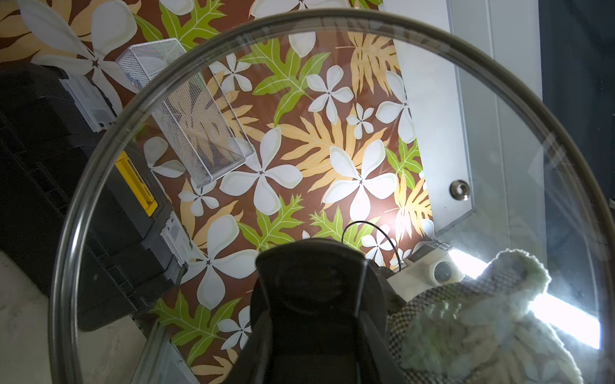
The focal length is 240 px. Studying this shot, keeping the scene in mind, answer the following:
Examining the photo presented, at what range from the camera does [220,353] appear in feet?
2.429

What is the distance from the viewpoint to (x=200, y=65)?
0.468 feet

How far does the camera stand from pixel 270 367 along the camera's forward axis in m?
0.076

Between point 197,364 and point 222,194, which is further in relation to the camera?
point 197,364

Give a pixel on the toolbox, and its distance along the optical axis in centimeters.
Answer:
(34,165), 35.9 centimeters

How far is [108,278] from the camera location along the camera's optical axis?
0.430 metres

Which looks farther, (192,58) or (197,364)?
(197,364)

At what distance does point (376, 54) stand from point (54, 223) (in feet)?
2.657

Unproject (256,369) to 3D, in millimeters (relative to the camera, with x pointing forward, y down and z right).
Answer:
(67, 46, -14)

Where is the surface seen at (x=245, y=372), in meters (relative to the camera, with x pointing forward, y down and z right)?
(0.066, 0.046, -0.017)

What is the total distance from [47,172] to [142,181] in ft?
0.471

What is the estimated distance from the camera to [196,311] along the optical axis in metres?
0.697

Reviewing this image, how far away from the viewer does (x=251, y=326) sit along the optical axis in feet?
0.299

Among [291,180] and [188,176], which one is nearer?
[188,176]

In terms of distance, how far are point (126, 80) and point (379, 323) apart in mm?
704

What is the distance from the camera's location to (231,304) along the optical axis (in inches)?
28.35

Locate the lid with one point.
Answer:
(309, 146)

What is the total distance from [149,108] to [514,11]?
192.3cm

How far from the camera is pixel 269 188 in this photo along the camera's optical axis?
0.688m
